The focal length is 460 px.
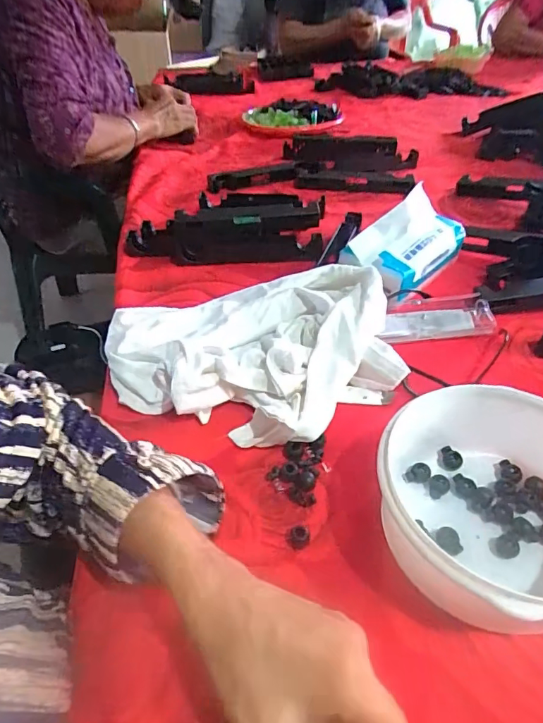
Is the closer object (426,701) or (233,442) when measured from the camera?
(426,701)

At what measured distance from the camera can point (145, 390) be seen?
434 mm

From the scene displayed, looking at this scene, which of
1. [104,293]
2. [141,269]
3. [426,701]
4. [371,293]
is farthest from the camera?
[104,293]

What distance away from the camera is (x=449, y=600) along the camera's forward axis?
299 mm

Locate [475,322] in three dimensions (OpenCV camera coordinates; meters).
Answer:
(0.225, -0.043, 0.510)

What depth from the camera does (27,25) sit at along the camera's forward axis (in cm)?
72.8

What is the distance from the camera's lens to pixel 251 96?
1126mm

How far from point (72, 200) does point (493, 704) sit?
0.972m

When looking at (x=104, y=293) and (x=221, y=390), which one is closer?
(x=221, y=390)

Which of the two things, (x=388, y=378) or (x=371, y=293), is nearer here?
(x=388, y=378)

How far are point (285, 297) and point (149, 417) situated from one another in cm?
19.4

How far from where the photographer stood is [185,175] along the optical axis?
33.81 inches

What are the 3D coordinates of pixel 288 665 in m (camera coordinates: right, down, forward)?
(0.008, 0.143, 0.217)

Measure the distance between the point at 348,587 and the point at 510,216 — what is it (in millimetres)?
606

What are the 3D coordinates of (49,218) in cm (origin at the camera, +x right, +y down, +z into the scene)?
(-44.0, -28.5, 91.7)

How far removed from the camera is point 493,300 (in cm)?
52.8

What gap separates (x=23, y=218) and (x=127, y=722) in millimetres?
925

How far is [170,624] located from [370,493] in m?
0.176

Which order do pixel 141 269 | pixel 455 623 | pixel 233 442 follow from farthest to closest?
pixel 141 269
pixel 233 442
pixel 455 623

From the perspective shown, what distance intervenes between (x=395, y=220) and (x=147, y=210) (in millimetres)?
422

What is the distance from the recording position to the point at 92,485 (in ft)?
0.936

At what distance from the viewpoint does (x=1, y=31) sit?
2.425 ft

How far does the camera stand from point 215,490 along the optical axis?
34.4 cm
